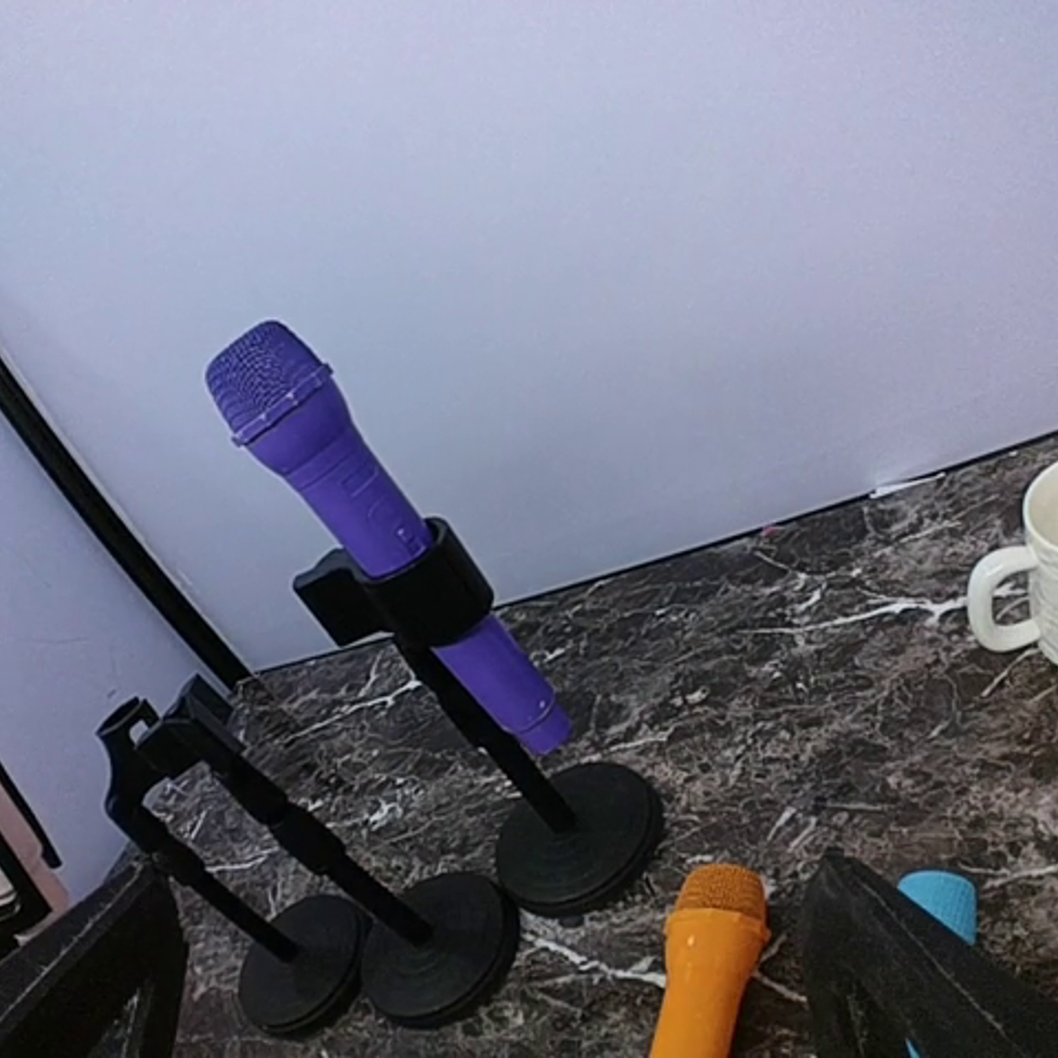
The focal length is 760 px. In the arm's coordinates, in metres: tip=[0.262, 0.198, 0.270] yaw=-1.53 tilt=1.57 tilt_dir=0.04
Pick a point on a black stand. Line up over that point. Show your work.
Black stand: pixel (578, 843)
Where the gripper would land: below the image
Gap right in the image ≈ -0.085 m
Gap up in the image ≈ 0.235 m
Image right, in the arm's axes = (cos(yaw), sin(yaw)) = (cos(-1.53), sin(-1.53)) = (0.041, -0.999)
Image up, in the arm's axes = (-sin(yaw), cos(yaw)) = (0.999, 0.041)
Move = gap right × image right + gap up × image up = -0.085 × (0.041, -0.999) + 0.235 × (0.999, 0.041) = (0.231, 0.095) m
Goal = tip + move = (0.262, 0.198) + (0.231, 0.095) = (0.493, 0.293) m
Distance to move = √(0.231² + 0.095²) = 0.250 m
Lined up to begin with (within 0.02 m)? 0.250 ≥ 0.02, so no
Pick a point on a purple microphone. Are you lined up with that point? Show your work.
Purple microphone: pixel (278, 397)
Where the gripper would land: below the image
Gap right in the image ≈ -0.061 m
Gap up in the image ≈ 0.205 m
Image right, in the arm's axes = (cos(yaw), sin(yaw)) = (cos(-1.53), sin(-1.53)) = (0.041, -0.999)
Image up, in the arm's axes = (-sin(yaw), cos(yaw)) = (0.999, 0.041)
Move = gap right × image right + gap up × image up = -0.061 × (0.041, -0.999) + 0.205 × (0.999, 0.041) = (0.202, 0.069) m
Goal = tip + move = (0.262, 0.198) + (0.202, 0.069) = (0.464, 0.267) m
Distance to move = √(0.202² + 0.069²) = 0.213 m
Lined up (within 0.02 m)? 0.213 ≥ 0.02, so no
